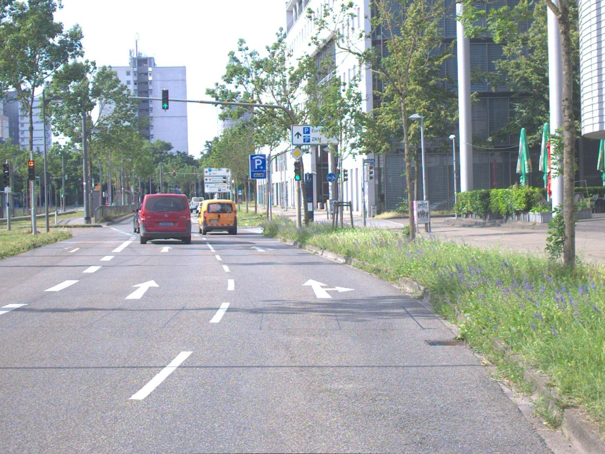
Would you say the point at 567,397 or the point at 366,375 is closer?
the point at 567,397

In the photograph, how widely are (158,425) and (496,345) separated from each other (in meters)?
5.26

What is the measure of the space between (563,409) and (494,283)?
747cm

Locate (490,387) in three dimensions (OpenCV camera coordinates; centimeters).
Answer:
(145, 124, 1005)

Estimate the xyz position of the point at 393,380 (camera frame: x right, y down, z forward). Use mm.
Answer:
(743, 1235, 10555)

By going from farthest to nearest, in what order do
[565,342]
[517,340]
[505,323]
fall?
[505,323] → [517,340] → [565,342]

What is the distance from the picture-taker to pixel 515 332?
488 inches

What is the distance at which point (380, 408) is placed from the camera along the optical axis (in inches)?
361

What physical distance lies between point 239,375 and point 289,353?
175 centimetres

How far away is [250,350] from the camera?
12.5 metres

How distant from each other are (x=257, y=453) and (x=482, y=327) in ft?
21.8

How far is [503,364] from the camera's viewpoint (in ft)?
38.1

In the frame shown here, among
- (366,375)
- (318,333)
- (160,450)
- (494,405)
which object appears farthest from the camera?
(318,333)

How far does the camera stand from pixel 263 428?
27.2ft

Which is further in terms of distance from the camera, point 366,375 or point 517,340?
point 517,340

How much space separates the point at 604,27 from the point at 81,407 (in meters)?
44.1

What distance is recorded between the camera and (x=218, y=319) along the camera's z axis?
621 inches

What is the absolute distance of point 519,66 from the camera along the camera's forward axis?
77.9 m

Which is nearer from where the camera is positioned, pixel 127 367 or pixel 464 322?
pixel 127 367

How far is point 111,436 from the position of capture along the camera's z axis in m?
8.03

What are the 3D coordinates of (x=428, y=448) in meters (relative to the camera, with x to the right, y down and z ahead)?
(0.75, 1.31, 7.73)

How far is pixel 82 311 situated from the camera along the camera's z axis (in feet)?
55.3

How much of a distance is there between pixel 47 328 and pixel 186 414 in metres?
6.15
